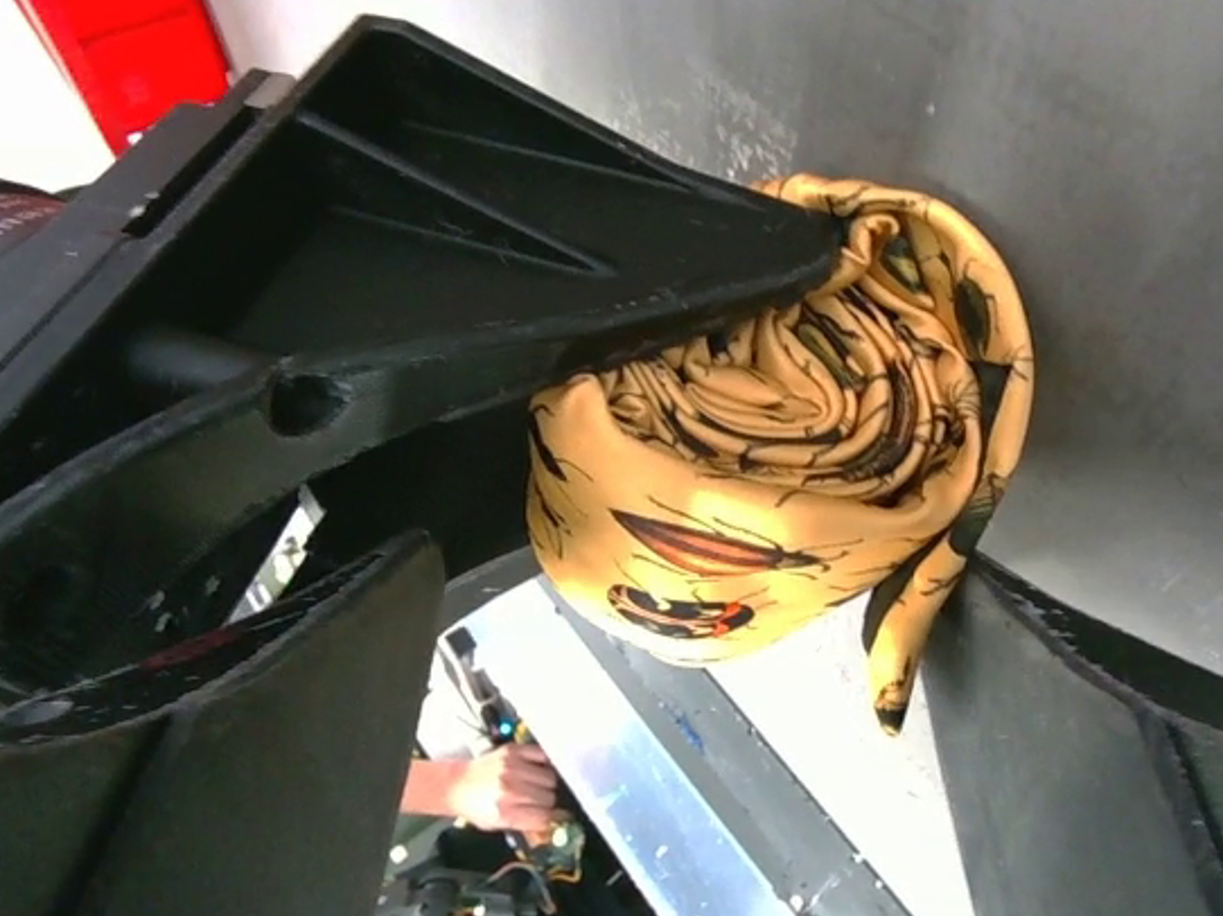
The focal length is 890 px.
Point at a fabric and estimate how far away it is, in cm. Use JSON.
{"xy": [729, 486], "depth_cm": 11.5}
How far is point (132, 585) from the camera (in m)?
0.099
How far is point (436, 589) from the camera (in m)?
0.145
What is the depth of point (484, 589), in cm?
16.2
